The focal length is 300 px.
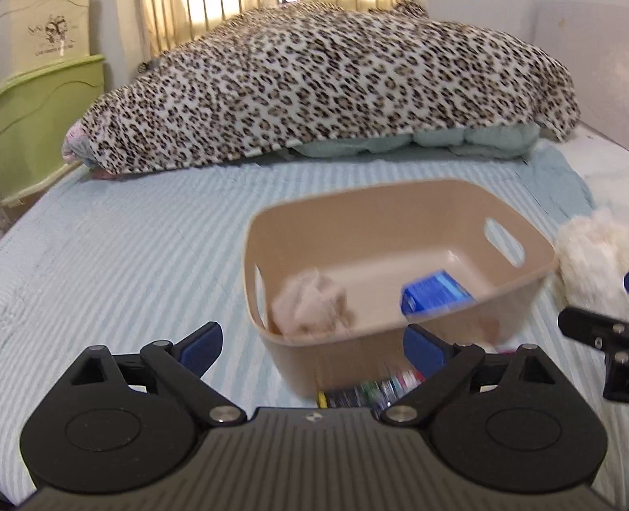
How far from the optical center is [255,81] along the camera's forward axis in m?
0.58

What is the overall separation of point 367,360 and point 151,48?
1825 millimetres

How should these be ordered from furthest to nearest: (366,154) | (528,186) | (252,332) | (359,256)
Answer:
(366,154), (528,186), (359,256), (252,332)

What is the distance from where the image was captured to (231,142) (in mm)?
667

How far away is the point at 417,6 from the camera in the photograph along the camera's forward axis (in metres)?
0.93

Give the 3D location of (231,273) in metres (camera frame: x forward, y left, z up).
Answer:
(0.410, 0.117, -0.026)

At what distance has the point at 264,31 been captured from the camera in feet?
2.00

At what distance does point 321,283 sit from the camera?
28.9 cm

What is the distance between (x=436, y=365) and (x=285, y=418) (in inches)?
2.80

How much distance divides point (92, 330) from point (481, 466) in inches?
17.84

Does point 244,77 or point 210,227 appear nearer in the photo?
point 210,227

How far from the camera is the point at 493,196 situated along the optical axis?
318 mm

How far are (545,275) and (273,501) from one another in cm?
27.6

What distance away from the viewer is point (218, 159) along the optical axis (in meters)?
0.70

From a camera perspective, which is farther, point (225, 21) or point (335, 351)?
point (225, 21)

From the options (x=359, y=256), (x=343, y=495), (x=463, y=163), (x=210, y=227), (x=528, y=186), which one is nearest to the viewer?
(x=343, y=495)

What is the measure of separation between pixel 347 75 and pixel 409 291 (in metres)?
0.49

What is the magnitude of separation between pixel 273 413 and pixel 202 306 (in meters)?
0.33

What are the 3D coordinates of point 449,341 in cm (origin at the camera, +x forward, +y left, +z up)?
(22.4, -11.2, -7.1)

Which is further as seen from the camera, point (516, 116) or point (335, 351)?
point (516, 116)

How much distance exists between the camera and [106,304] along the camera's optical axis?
365 millimetres

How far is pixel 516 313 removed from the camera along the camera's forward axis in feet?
0.77

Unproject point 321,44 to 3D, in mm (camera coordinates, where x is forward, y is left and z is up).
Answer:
(551, -16, 473)
